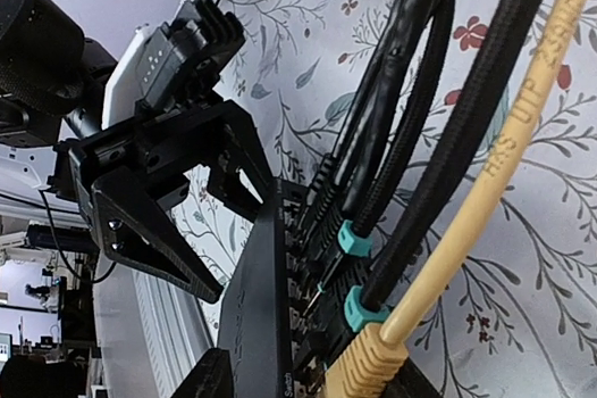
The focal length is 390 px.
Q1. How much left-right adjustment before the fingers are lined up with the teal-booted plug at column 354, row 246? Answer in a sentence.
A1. For the fingers to line up with the teal-booted plug at column 354, row 246, the hand should shift 1.4 centimeters right.

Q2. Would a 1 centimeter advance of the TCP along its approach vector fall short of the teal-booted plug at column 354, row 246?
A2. Yes

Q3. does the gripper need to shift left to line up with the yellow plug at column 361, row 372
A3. No

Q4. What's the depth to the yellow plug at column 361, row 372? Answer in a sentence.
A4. The distance between the camera and the yellow plug at column 361, row 372 comes out to 7.1 centimeters.

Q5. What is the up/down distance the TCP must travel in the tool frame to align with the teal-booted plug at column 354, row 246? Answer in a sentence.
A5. In gripper coordinates, the vertical delta from the gripper's pointing axis to the teal-booted plug at column 354, row 246 is 2.4 centimeters up.

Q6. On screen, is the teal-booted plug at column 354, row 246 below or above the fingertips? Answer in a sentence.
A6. In the image, the teal-booted plug at column 354, row 246 is above the fingertips.

